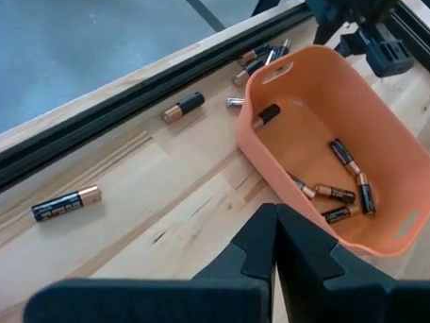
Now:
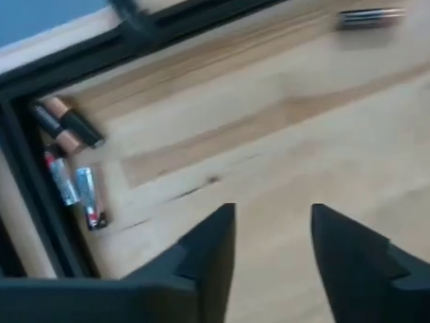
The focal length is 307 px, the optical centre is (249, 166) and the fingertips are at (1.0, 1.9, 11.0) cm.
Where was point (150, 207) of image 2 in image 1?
out of view
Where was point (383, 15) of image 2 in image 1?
[79, 197]
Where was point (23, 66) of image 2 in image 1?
out of view
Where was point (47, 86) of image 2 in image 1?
out of view
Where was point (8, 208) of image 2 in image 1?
out of view
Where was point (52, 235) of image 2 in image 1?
out of view
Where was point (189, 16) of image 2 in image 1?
out of view
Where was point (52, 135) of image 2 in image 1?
out of view
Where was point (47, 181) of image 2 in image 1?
out of view
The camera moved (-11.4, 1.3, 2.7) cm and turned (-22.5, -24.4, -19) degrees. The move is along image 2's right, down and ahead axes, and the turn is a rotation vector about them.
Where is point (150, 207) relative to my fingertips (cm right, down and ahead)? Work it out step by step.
Same point in image 1: out of view, so can't triangulate
Depth ≈ 24.8 cm
Right of the camera = (x - centre x) * depth / focal length = (150 - 249) * 24.8 / 307 = -8.0 cm
Down from the camera = (y - centre y) * depth / focal length = (207 - 166) * 24.8 / 307 = 3.3 cm
Offset = (right, down, depth) - fingertips = (-8.0, 3.3, 24.8) - (1.0, 1.9, 11.0) = (-9.0, 1.4, 13.8) cm
Between the fingers? no
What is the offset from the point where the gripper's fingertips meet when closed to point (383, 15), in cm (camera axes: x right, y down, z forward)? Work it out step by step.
Same point in image 1: (79, 197)
Lens distortion: small
Without the rotation = (79, 197) rotated by (22.5, 24.4, 19) degrees = (237, 44)
Disparity in x = 237 - 383 = -146 px
Pixels from centre = 237 - 249 = -12 px
Depth = (focal length * move right - pixels from centre * move ahead) / disparity = (307 * (-11.4) - (-12) * 2.7) / (-146) = (-3499.8 - (-32.4)) / (-146) = -3467.4 / (-146) = 23.7 cm
Right of the camera = (x - centre x) * depth / focal length = (383 - 249) * 23.7 / 307 = 10.3 cm
Down from the camera = (y - centre y) * depth / focal length = (15 - 166) * 23.7 / 307 = -11.7 cm
Offset = (right, down, depth) - fingertips = (10.3, -11.7, 23.7) - (1.0, 1.9, 11.0) = (9.3, -13.6, 12.7) cm
Between the fingers? no
